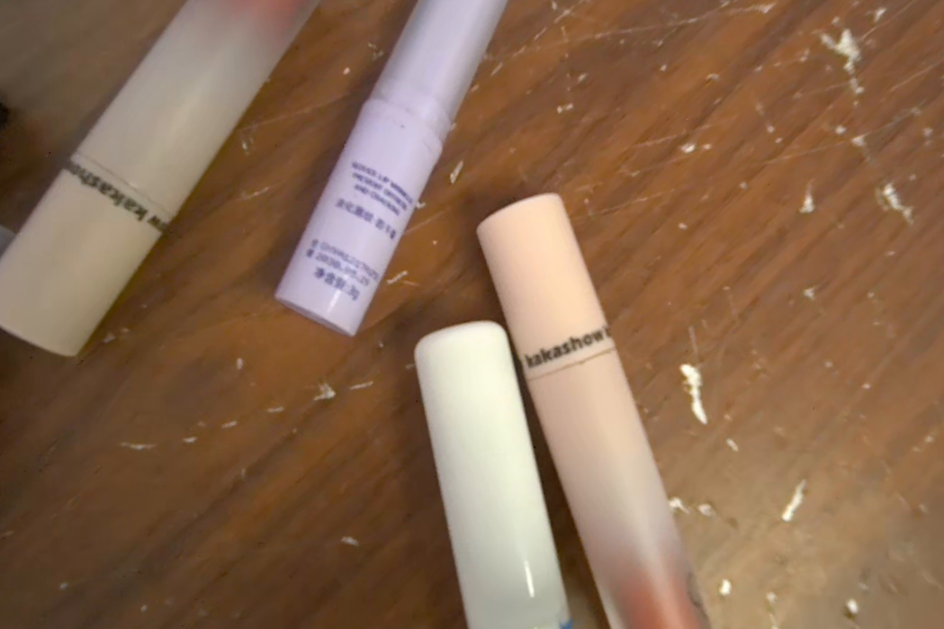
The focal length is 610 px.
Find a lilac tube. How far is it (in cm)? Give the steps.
Position in the image: (402, 128)
Opposite edges: (363, 108), (441, 145)
Size in the image = sqrt((441 - 363)^2 + (145 - 108)^2) = 86 px
Actual size: about 1.7 cm
Distance from the camera = focal length * actual size / size in the image = 610 * 1.7 / 86 = 12.1 cm
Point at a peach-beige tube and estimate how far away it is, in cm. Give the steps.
Position in the image: (558, 327)
Opposite edges: (553, 460), (643, 430)
Size in the image = sqrt((643 - 553)^2 + (460 - 430)^2) = 95 px
Actual size: about 1.8 cm
Distance from the camera = focal length * actual size / size in the image = 610 * 1.8 / 95 = 11.6 cm
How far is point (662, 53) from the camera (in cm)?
14.6
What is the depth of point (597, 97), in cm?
14.3
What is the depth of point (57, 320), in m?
0.11
